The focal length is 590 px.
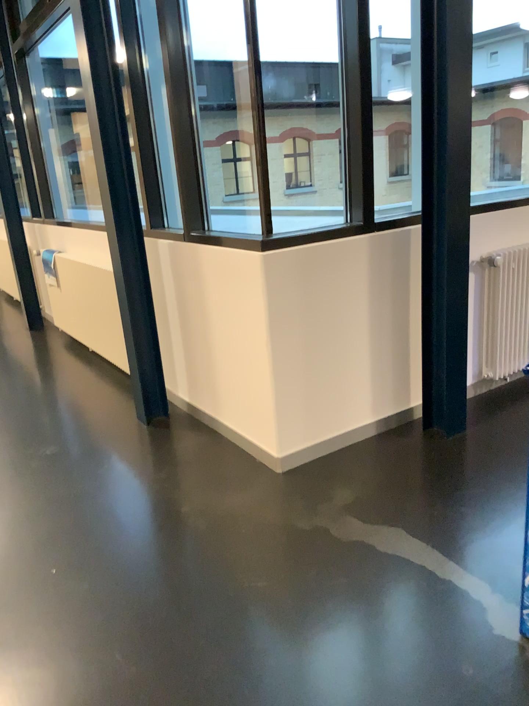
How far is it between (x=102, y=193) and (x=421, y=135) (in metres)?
1.66

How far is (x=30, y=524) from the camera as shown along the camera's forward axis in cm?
258

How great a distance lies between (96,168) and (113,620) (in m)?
2.20

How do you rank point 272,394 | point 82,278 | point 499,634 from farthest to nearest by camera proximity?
1. point 82,278
2. point 272,394
3. point 499,634

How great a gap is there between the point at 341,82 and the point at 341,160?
0.33 meters

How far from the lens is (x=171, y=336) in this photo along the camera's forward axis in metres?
3.49

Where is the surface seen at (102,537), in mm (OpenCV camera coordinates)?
(-670, 798, 2430)

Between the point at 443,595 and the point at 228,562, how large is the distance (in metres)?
0.78

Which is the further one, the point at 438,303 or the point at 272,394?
the point at 438,303

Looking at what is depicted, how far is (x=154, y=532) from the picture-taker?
96.0 inches

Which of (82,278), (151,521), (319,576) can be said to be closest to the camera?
(319,576)

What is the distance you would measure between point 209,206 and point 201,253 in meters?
0.81

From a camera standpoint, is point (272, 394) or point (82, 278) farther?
point (82, 278)

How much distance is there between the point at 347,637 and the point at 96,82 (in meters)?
2.77

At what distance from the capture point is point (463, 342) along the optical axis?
9.92ft

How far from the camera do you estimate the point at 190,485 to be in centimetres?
279

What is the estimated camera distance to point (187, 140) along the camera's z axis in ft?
9.88

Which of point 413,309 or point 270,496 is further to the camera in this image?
point 413,309

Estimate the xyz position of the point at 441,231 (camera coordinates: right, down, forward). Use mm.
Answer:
(840, -537, 2770)

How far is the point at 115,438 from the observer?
3369 mm

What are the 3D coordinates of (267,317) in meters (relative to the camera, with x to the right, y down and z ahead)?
(0.02, -0.12, 2.59)

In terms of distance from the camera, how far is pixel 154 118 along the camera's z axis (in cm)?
335

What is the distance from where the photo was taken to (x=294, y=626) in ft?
6.13
